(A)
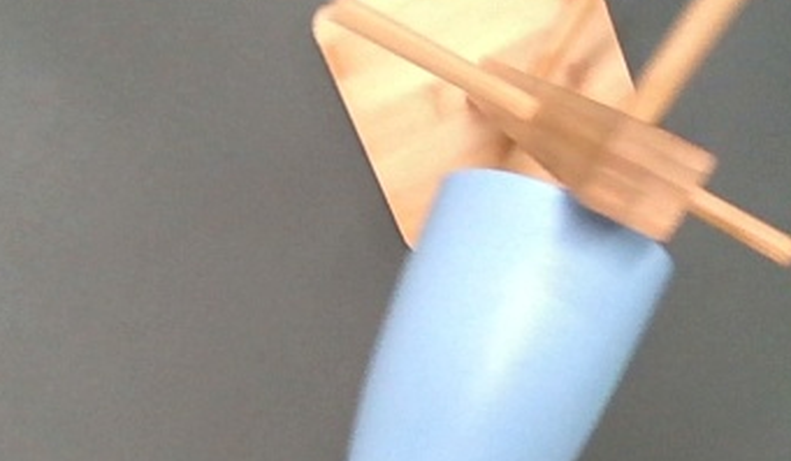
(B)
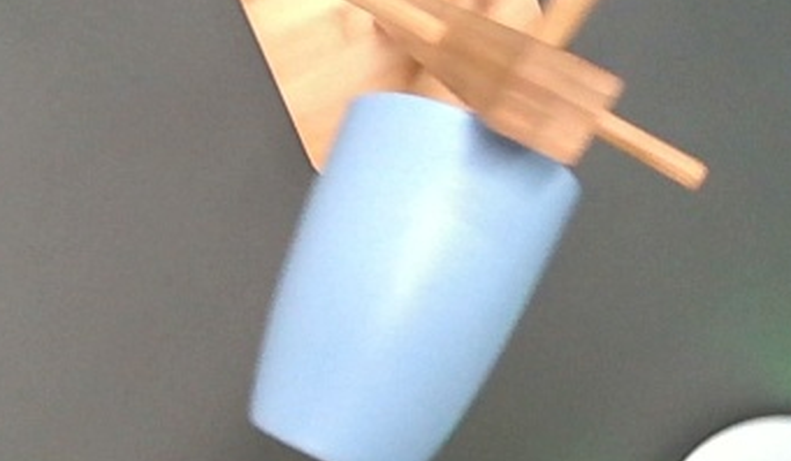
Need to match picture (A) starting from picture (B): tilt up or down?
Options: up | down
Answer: up
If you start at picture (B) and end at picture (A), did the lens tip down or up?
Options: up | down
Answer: up
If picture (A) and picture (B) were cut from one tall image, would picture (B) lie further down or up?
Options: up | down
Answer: down
